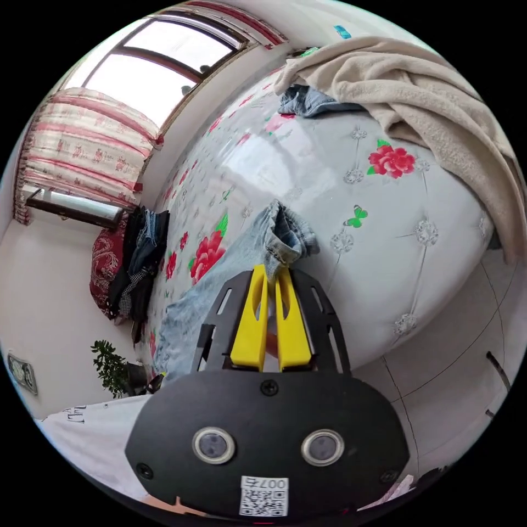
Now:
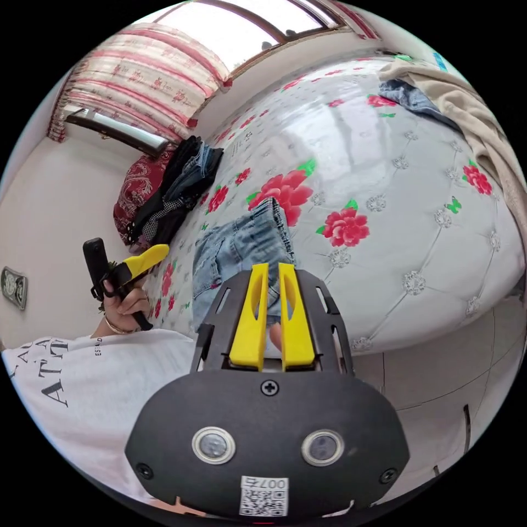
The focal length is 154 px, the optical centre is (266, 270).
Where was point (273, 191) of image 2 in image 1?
[203, 256]
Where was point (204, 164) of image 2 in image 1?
[153, 233]
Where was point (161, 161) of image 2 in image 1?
[120, 231]
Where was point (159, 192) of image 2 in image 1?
[123, 268]
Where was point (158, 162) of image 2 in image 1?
[118, 232]
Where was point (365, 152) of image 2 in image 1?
[263, 194]
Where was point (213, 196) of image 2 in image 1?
[168, 262]
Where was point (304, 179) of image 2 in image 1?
[221, 240]
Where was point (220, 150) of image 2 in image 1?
[166, 212]
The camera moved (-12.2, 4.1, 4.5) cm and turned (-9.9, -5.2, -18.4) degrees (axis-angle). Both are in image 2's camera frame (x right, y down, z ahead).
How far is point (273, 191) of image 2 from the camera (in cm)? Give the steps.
In image 1: (203, 256)
Lens distortion: too large to triangulate
Depth ≈ 35.8 cm
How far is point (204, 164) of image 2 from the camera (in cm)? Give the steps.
In image 1: (153, 233)
Lens distortion: too large to triangulate
Depth ≈ 63.0 cm
